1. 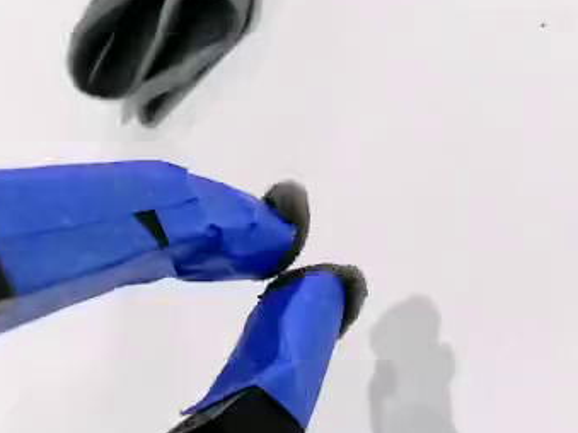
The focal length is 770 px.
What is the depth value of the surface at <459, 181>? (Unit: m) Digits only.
0.156
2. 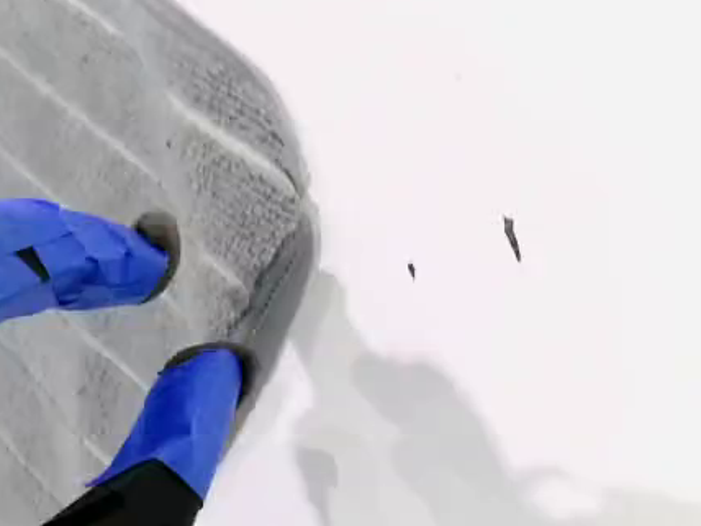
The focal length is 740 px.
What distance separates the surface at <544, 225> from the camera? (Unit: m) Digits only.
0.163
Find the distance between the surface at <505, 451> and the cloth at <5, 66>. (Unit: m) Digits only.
0.155
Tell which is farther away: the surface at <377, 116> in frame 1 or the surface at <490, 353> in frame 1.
surface at <377, 116> in frame 1
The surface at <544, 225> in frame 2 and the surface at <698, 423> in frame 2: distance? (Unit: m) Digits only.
0.050
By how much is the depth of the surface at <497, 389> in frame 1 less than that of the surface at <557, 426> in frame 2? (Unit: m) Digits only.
0.027
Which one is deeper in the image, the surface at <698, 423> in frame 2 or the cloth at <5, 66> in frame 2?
cloth at <5, 66> in frame 2
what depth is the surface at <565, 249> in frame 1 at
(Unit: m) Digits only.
0.134
